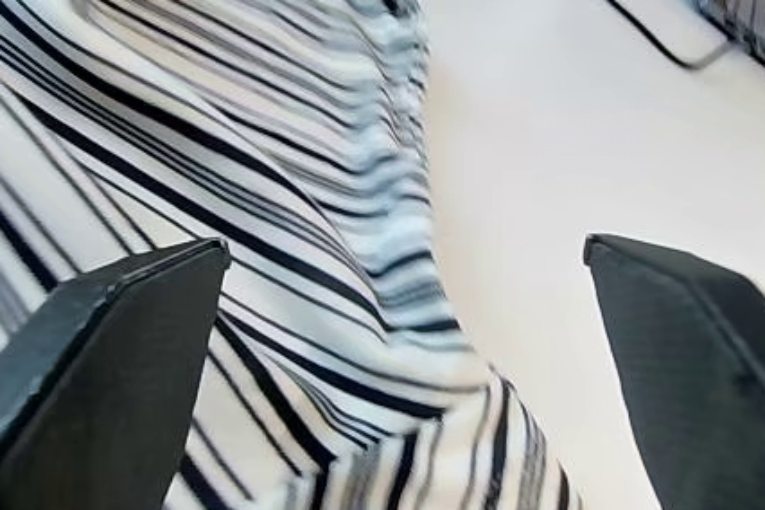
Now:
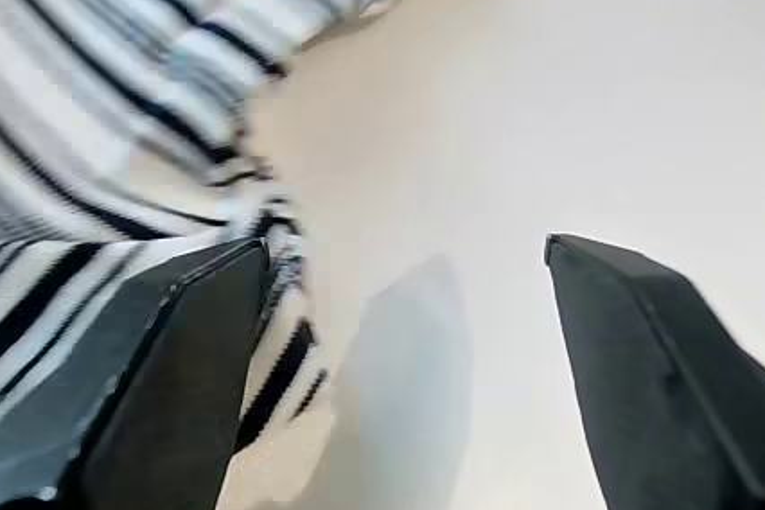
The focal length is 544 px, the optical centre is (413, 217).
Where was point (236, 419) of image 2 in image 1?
on the gripper
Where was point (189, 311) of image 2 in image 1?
on the gripper
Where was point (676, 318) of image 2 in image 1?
on the gripper
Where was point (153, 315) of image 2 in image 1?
on the gripper
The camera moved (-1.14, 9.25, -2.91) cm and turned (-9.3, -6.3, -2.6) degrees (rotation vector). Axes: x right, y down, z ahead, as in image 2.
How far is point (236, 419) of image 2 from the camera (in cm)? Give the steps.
Match in image 1: it moves with the camera, so can't triangulate
Depth by eye ≈ 8.6 cm
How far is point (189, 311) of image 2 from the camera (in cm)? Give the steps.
Match in image 1: it moves with the camera, so can't triangulate
Depth by eye ≈ 7.0 cm
